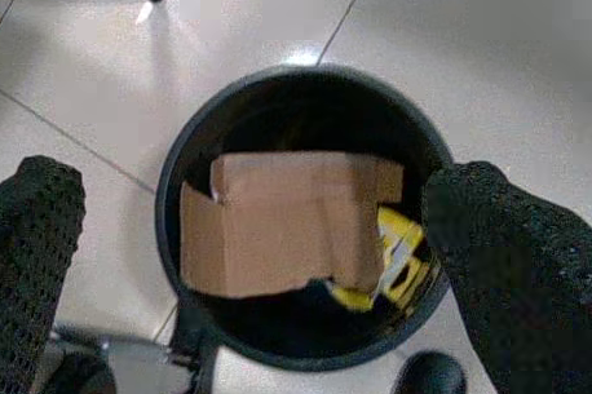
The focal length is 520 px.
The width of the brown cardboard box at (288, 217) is 13 cm.
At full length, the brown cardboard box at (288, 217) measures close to 20 cm.
